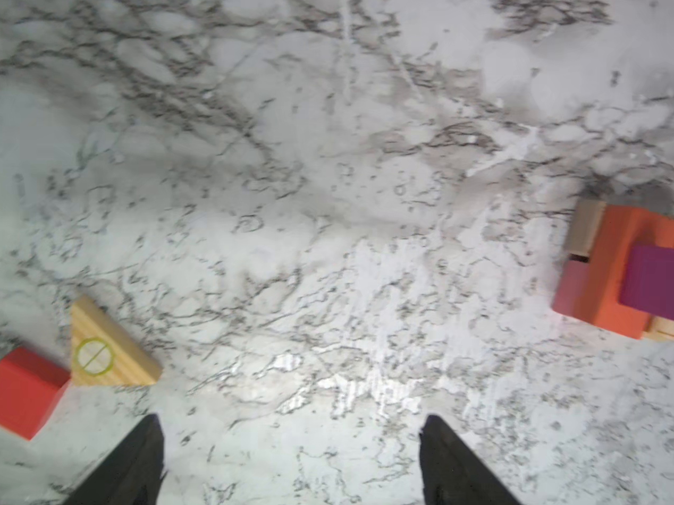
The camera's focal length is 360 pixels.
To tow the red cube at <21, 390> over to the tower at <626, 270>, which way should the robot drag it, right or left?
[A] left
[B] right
B
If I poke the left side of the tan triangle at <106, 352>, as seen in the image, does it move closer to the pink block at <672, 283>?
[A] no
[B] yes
B
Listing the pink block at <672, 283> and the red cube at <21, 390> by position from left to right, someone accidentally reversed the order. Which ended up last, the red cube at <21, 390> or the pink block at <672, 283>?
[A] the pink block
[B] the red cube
B
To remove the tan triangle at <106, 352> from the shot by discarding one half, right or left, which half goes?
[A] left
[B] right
A
